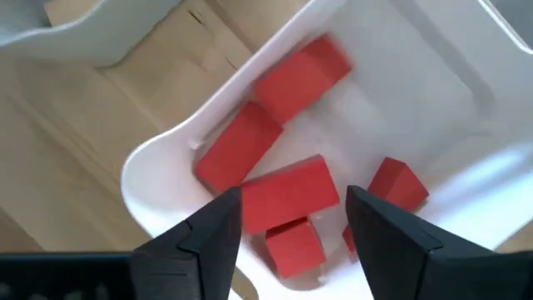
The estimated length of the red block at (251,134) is 6.0 centimeters.
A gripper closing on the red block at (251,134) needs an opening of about 2.9 centimeters.
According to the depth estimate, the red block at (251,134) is 17.7 centimeters from the camera.
